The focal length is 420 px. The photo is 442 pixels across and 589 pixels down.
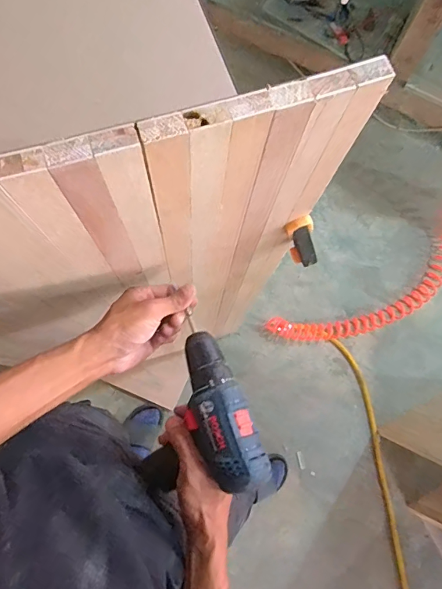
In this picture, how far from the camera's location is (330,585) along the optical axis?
3.969ft

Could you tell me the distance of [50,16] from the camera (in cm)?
67.4

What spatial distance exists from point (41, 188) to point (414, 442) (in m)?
1.25

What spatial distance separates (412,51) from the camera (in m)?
1.25

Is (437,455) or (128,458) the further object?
(437,455)

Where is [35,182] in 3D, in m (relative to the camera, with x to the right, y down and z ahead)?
(-0.118, -0.071, 0.266)

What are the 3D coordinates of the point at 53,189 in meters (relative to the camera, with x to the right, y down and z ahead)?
(-0.112, -0.070, 0.282)

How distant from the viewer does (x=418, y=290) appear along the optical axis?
1454mm

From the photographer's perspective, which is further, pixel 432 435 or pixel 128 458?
pixel 432 435

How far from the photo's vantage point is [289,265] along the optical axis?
54.04 inches

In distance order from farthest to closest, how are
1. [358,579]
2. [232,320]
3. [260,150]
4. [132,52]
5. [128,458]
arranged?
[358,579] → [232,320] → [132,52] → [128,458] → [260,150]

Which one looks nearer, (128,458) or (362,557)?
(128,458)

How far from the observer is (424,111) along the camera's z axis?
56.18 inches

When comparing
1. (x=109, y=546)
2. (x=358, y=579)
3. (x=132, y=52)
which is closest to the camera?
(x=109, y=546)

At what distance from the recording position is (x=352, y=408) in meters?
1.35

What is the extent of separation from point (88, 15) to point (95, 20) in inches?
0.50

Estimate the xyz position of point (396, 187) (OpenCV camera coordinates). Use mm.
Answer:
(673, -411, 1608)

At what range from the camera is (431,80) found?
1386 millimetres

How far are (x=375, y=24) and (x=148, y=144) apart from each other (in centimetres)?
150.1

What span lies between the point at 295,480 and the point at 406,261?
797mm

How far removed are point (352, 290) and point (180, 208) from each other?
1177mm

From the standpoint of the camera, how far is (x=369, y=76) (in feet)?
0.94

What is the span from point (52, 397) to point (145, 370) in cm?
88.9
